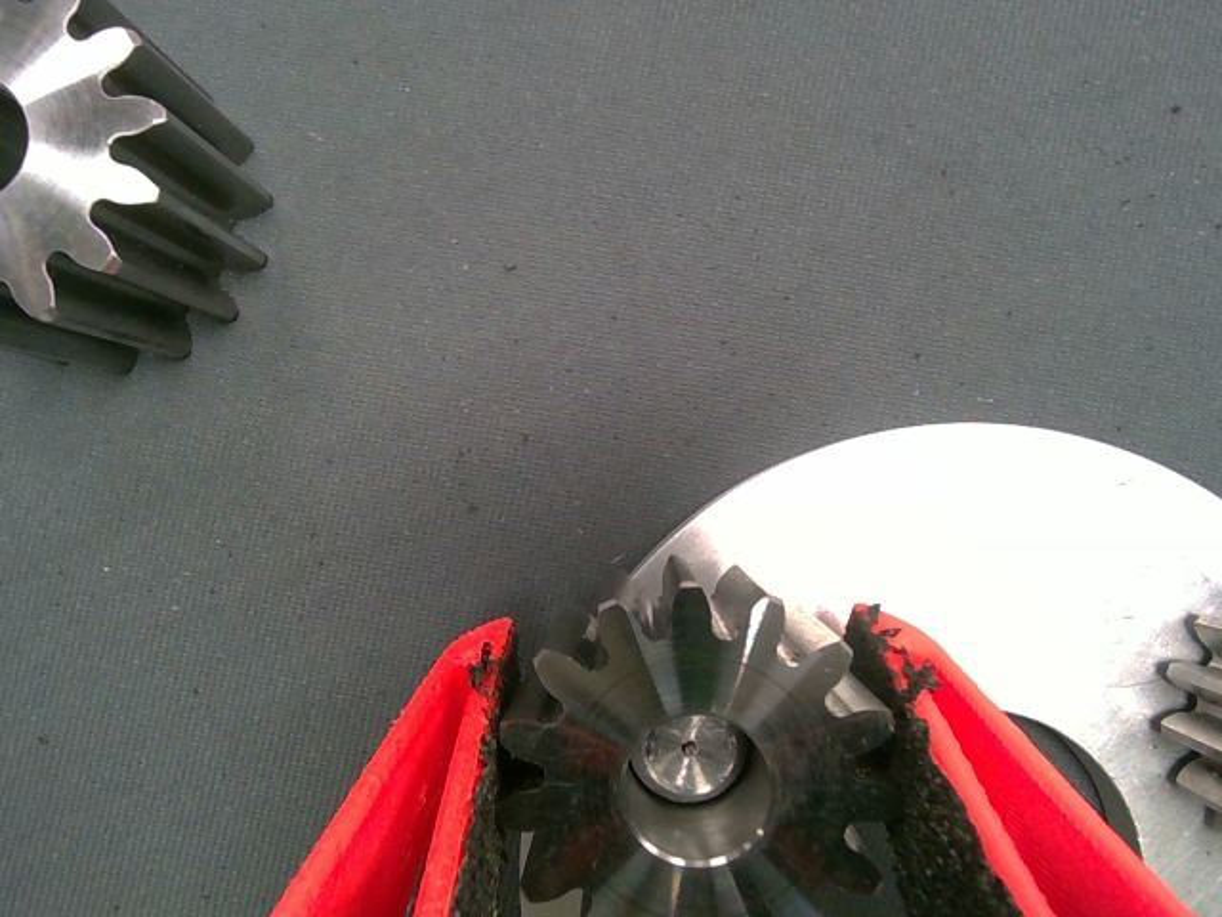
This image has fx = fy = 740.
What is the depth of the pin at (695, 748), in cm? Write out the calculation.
Physical span ≈ 1.0 cm
Opposite edges: (662, 799), (717, 717)
Span in the image = √((717 - 662)² + (799 - 717)²) = 99 px
Depth = focal length · physical span / span in the image = 740 · 1.0 / 99 = 7.5 cm
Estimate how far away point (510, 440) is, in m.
0.119
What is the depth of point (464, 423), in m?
0.119
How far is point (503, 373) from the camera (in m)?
0.120
